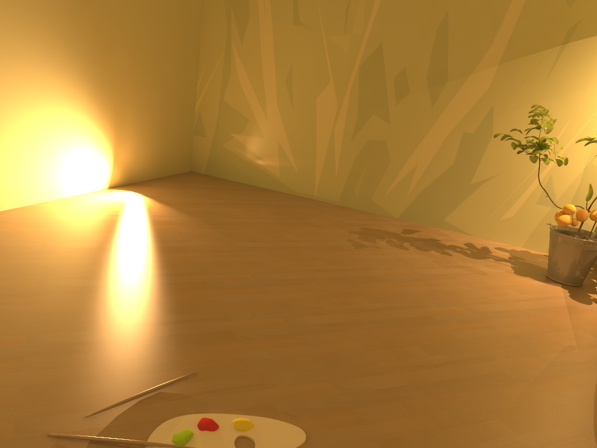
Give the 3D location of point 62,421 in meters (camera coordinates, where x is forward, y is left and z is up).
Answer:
(1.18, 0.54, -0.45)

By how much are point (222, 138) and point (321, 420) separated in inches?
110

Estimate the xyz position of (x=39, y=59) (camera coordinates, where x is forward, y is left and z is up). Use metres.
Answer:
(2.50, 1.25, 0.80)

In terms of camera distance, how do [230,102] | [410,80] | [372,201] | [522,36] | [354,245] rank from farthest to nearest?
[230,102] → [372,201] → [410,80] → [522,36] → [354,245]

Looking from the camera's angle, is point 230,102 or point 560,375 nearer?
point 560,375

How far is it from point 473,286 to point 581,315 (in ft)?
1.50

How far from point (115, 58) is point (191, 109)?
87 cm

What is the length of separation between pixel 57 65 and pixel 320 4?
5.39 ft

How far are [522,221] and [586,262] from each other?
0.63m

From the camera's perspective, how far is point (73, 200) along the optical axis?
2820 millimetres

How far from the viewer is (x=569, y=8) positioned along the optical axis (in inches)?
110

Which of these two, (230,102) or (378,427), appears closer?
(378,427)

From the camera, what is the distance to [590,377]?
5.64 feet

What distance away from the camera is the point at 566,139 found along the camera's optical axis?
116 inches

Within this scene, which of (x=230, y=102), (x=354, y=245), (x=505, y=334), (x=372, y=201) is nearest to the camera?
(x=505, y=334)

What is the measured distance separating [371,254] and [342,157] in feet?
3.37

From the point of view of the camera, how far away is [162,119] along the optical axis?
348 cm

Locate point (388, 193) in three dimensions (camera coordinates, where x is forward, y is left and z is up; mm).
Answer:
(3400, -592, 201)

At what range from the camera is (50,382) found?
4.30ft

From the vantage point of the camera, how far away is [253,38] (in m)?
3.53

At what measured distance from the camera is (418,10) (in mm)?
3094

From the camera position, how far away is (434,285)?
233cm
